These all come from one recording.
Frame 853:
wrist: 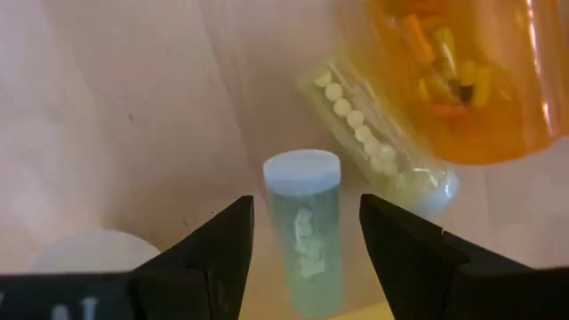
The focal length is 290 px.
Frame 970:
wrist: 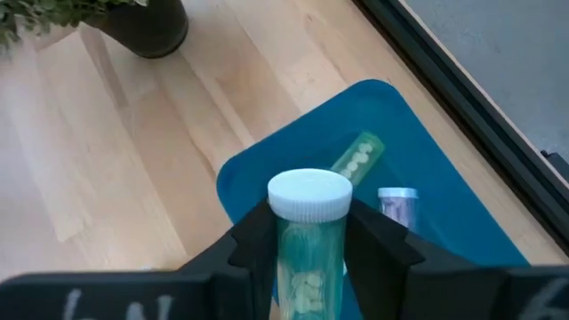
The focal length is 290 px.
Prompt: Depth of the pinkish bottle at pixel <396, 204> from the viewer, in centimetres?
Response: Roughly 20 cm.

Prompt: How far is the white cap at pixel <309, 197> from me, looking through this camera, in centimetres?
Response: Depth: 8 cm.

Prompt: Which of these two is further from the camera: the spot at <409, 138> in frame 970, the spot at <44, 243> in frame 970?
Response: I'd go with the spot at <44, 243> in frame 970.

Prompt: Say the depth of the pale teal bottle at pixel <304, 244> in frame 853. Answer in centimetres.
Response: Maybe 11 cm.

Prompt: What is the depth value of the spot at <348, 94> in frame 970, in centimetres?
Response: That's 18 cm.

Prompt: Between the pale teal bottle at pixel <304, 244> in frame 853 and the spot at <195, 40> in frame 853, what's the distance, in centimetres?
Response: roughly 8 cm

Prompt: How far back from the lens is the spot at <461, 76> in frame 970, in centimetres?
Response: Somewhere near 22 cm.

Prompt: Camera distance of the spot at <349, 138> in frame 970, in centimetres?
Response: The spot at <349, 138> in frame 970 sits about 22 cm away.

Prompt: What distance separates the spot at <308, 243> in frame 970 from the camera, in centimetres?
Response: Roughly 9 cm from the viewpoint.

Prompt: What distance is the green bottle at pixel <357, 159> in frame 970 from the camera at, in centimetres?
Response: Approximately 21 cm.

